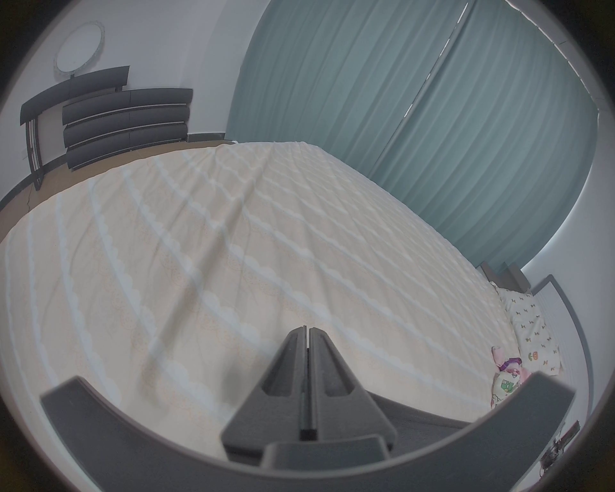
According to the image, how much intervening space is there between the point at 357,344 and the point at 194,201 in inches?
13.45

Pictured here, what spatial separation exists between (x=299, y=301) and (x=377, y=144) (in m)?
1.29

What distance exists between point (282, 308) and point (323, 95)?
1.55m

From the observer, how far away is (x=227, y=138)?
172.4cm

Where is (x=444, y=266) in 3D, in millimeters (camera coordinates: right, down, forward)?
(530, 79, 523)

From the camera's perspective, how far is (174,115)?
102.1 centimetres

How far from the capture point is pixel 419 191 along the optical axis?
3.524ft

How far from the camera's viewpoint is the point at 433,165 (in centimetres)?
93.7

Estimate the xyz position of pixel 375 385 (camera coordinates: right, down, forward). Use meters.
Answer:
(0.087, 0.177, 0.162)

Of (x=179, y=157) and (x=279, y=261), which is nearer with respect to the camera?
(x=279, y=261)

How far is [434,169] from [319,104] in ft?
3.36

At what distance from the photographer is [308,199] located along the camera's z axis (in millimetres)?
416

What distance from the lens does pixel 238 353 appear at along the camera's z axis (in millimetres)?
140

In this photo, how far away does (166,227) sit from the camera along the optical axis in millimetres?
199

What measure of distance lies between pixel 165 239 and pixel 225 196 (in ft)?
0.47

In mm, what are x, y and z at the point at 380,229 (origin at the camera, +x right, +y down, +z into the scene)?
(223, -50, 474)

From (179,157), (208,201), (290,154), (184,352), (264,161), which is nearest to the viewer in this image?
(184,352)

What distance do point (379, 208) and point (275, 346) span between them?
602 millimetres

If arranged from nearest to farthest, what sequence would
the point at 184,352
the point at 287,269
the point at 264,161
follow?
1. the point at 184,352
2. the point at 287,269
3. the point at 264,161

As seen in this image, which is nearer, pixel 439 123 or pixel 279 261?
pixel 279 261

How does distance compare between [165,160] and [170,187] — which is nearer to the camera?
[170,187]

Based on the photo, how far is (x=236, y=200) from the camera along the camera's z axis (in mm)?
287

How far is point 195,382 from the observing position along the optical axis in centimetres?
10.5
